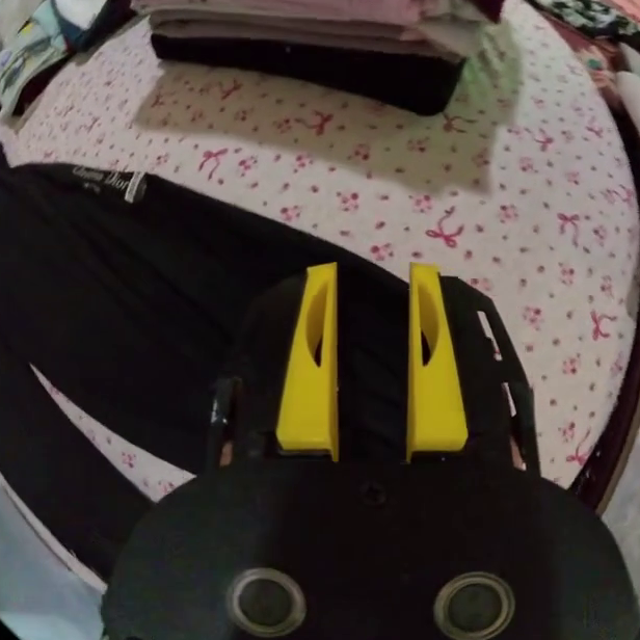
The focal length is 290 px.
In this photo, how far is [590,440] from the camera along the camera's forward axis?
0.506 ft

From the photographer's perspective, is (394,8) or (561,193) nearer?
(394,8)

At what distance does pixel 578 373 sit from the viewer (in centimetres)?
16.0

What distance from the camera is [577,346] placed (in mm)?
161

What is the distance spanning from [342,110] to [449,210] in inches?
4.81

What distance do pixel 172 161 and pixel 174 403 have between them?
197 mm

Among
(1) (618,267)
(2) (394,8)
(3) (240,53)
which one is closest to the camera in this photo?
(2) (394,8)

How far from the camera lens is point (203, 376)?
0.644ft

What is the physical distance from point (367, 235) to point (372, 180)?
0.043 metres

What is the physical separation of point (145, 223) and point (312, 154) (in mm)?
144

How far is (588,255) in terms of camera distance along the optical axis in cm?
16.1

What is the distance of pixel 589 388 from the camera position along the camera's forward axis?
0.516 ft

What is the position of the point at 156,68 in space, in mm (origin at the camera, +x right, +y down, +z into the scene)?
(-215, -283, 238)

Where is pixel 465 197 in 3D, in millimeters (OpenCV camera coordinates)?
(104, -87, 179)

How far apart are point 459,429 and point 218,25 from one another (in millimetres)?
319

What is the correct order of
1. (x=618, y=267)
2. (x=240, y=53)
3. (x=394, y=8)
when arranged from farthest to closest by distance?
(x=240, y=53), (x=618, y=267), (x=394, y=8)

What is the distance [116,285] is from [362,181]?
0.690 feet

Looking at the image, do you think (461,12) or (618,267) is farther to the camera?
(618,267)

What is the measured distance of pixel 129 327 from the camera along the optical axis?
20.5cm

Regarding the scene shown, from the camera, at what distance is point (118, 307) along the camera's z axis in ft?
0.680

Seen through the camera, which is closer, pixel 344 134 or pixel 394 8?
pixel 394 8

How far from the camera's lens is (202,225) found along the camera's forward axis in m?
0.196

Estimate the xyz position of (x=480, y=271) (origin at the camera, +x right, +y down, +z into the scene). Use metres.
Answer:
(0.108, -0.031, 0.176)
